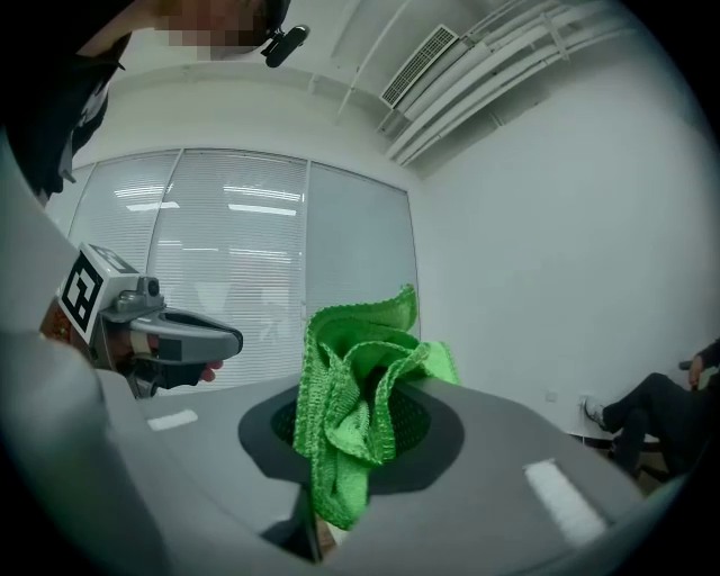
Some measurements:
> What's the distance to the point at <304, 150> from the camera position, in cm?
119.9 cm
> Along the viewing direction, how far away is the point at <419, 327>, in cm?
156.0 cm
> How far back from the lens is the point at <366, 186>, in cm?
144.4 cm
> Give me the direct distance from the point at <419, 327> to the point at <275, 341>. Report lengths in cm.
125.4 cm
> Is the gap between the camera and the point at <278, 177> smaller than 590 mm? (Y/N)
N
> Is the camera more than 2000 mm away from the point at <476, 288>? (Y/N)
N
